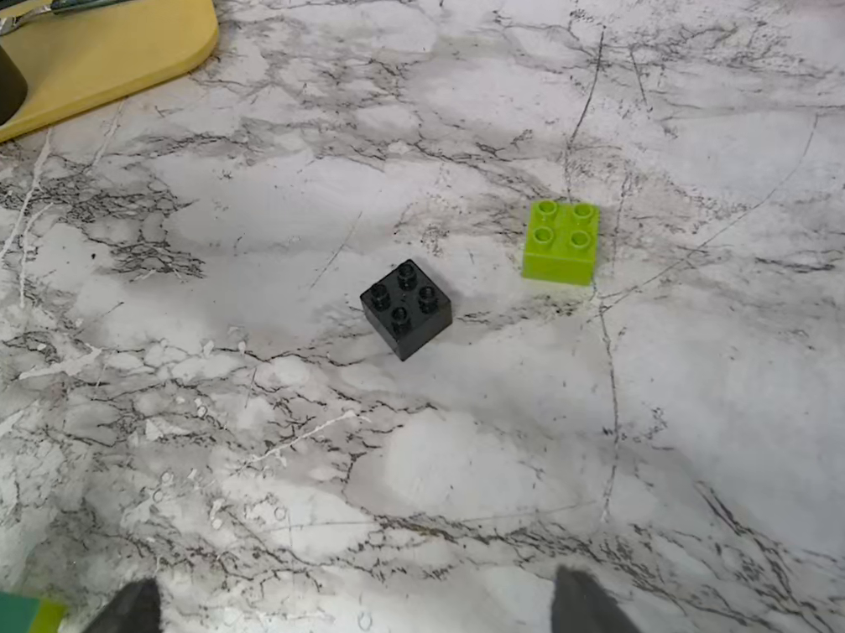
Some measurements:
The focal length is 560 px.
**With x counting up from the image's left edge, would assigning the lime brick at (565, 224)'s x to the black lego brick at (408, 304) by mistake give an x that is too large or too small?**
Too large

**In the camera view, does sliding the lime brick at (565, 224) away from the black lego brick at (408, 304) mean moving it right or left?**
Right

